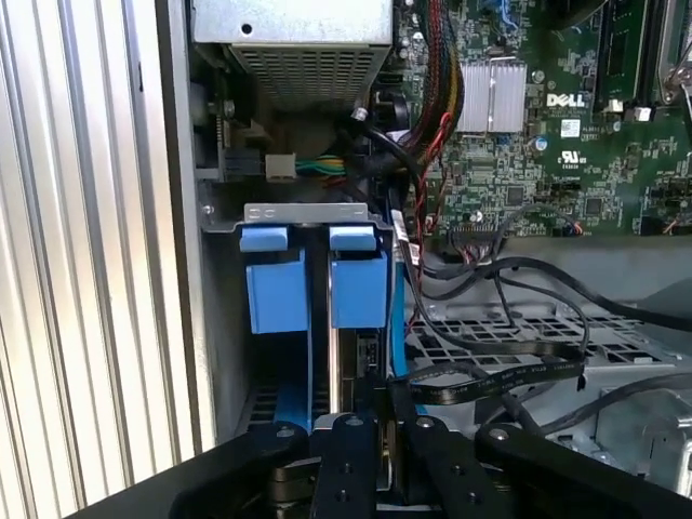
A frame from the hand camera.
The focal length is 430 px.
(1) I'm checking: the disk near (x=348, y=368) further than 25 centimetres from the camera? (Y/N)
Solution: N
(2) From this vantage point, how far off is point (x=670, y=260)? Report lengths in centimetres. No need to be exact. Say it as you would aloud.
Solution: thirty-two centimetres
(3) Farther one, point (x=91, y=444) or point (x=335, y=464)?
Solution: point (x=91, y=444)
